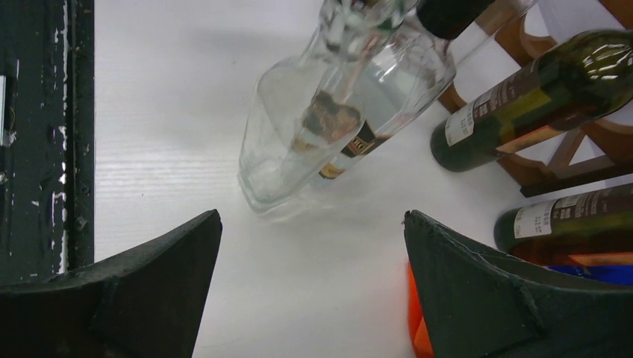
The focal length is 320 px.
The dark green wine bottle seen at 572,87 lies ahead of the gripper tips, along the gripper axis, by 14 centimeters.
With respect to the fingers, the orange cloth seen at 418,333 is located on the right.
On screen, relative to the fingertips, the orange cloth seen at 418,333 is lower.
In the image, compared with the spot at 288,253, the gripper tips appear higher.
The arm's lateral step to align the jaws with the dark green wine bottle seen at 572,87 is 21 centimeters to the right.
